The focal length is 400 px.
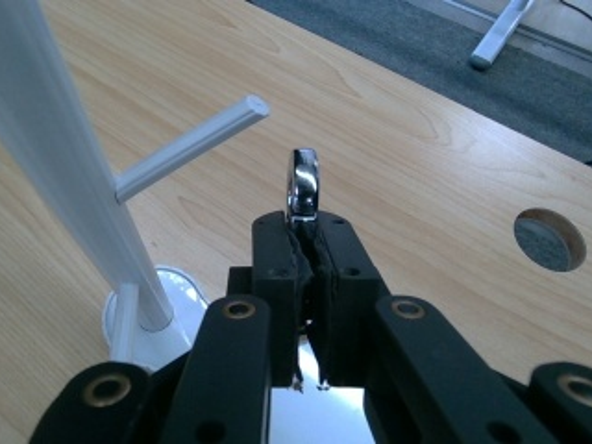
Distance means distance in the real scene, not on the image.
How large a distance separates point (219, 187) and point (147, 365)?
12.7 centimetres

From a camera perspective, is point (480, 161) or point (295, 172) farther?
point (480, 161)

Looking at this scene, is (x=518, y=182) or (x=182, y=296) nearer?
(x=182, y=296)

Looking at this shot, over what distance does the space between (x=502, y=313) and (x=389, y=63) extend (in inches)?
49.81

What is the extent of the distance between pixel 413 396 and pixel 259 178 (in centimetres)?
24.3

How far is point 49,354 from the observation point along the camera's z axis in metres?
0.216

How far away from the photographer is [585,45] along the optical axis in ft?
5.041

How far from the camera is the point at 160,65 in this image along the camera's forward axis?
334 mm

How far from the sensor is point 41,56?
7.6 centimetres

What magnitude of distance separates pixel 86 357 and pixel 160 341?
45 millimetres

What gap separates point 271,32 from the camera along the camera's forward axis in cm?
37.0

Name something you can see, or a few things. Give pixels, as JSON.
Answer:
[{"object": "small shiny metal ring", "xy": [302, 185]}]

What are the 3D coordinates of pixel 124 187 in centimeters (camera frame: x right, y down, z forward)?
(-5.0, -1.0, 11.4)

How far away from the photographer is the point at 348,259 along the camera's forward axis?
8.6 centimetres

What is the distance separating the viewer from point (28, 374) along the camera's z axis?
0.687 ft

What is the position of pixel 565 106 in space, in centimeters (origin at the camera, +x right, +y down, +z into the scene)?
(87.0, -37.6, 137.1)

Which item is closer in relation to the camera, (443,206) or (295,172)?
(295,172)

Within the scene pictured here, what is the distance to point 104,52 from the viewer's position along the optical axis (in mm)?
333
